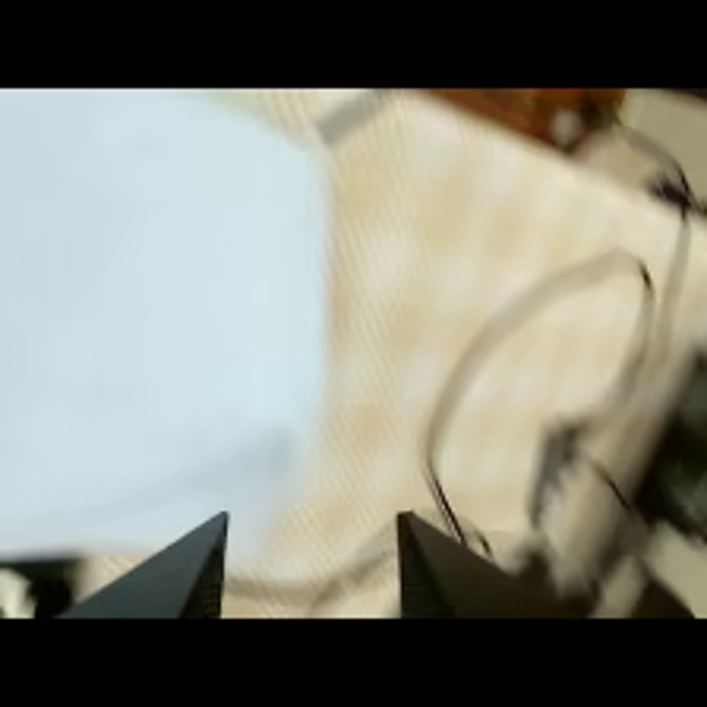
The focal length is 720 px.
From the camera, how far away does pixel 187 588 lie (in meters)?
0.148

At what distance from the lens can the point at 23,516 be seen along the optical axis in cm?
36.9

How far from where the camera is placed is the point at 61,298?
1.101 feet

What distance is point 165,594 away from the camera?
0.140m

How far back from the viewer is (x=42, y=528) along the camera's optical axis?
1.242ft

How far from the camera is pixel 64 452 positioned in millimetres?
369

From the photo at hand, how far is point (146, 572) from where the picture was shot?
5.92 inches

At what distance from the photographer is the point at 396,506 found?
0.583 meters

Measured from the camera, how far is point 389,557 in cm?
60.9

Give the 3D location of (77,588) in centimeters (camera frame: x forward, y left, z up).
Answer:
(40.9, 13.0, -11.1)

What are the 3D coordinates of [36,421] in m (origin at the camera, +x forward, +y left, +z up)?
(0.352, 0.132, -0.014)

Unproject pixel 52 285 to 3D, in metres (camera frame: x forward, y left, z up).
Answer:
(0.331, 0.117, 0.049)
